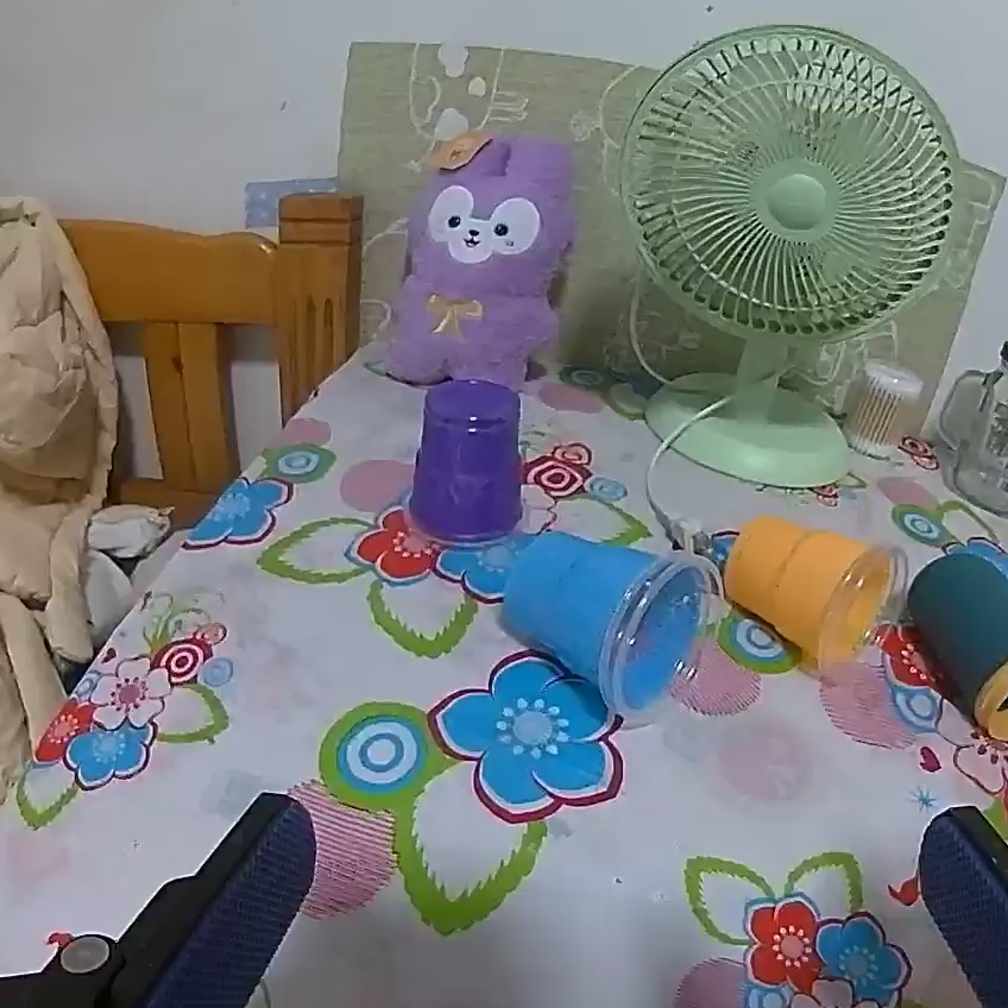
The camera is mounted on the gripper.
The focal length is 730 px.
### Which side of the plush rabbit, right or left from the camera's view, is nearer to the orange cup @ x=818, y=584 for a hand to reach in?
right

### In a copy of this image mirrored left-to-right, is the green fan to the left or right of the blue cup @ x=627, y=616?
left

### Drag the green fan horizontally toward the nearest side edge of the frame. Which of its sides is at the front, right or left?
right

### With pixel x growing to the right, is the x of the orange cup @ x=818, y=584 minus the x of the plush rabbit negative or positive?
positive

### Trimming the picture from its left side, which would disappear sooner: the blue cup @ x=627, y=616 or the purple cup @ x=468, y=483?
the purple cup

